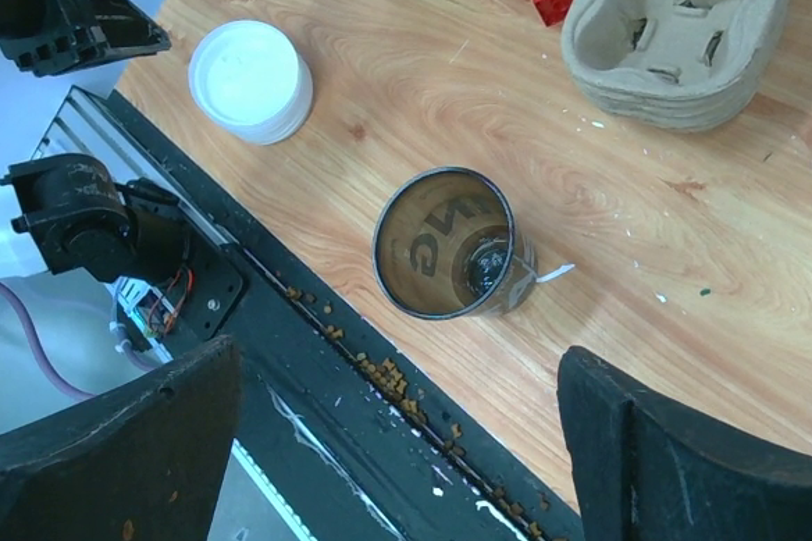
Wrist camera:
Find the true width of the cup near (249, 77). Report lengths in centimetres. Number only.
10.5
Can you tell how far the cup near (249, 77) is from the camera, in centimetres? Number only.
50.1
